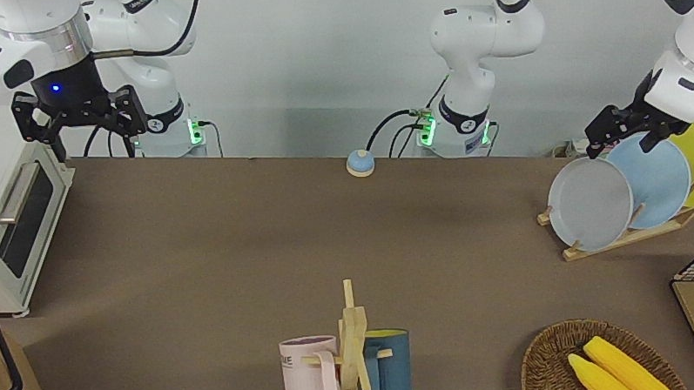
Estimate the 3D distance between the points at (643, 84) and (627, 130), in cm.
6.9
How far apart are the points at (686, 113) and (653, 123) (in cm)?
13.4
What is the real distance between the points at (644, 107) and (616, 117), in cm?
3.5
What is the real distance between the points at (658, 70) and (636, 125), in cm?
10.9
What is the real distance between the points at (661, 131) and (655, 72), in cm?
13.7
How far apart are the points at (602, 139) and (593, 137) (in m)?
0.013
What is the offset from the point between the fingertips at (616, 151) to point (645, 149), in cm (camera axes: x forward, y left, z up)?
-0.4, -4.4, 0.2
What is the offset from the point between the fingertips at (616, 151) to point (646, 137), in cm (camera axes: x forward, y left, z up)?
-1.1, -4.2, 2.0
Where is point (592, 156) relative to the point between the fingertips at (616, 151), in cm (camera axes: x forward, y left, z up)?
-1.7, 4.6, -1.1
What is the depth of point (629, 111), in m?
0.756
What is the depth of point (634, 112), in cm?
74.7
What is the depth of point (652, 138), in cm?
82.8
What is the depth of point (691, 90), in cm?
64.5
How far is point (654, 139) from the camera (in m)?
0.823
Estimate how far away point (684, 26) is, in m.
0.642
